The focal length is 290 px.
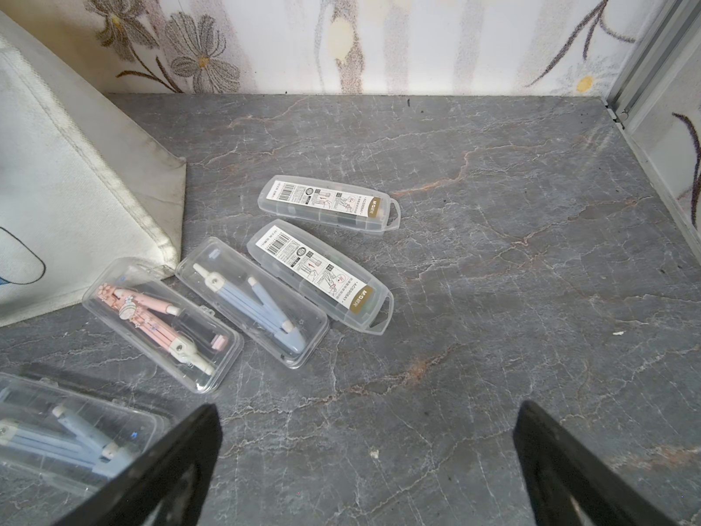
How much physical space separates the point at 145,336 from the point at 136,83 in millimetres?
424

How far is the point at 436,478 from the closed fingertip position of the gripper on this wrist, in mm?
130

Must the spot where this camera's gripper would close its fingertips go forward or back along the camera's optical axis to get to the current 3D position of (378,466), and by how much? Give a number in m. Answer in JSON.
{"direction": "forward", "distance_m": 0.098}

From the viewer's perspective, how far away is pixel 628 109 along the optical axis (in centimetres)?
37.5

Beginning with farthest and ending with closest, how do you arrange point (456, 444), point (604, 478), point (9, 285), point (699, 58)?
point (699, 58), point (9, 285), point (456, 444), point (604, 478)

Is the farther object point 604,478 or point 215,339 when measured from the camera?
point 215,339

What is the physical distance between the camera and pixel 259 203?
300mm

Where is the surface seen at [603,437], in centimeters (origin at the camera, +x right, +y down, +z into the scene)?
(16.6, 10.7, 19.0)

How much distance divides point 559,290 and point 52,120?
0.381m

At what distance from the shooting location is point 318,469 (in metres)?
0.196

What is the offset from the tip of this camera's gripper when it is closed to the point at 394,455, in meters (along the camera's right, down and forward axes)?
(0.025, 0.069, 0.100)

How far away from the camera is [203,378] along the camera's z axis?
0.726 feet

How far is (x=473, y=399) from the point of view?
0.208 m

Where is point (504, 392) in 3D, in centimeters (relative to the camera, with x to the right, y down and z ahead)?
(11.0, 8.6, 20.9)

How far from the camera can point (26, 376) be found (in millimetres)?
244

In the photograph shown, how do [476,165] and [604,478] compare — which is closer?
[604,478]

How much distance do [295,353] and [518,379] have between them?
164mm

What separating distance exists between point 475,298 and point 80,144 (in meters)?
0.305

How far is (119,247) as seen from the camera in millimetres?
259

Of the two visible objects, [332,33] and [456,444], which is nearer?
[456,444]

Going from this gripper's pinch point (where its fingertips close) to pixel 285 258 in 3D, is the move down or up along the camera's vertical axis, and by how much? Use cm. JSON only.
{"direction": "up", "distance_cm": 5.3}

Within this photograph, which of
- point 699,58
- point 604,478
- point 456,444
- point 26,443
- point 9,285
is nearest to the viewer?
point 604,478

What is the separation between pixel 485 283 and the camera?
0.253 metres

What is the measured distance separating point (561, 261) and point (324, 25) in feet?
1.267

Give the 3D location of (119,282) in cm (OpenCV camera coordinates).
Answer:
(-19.9, 1.5, 26.5)

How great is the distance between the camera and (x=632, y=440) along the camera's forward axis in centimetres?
18.8

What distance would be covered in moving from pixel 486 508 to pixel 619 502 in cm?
15.3
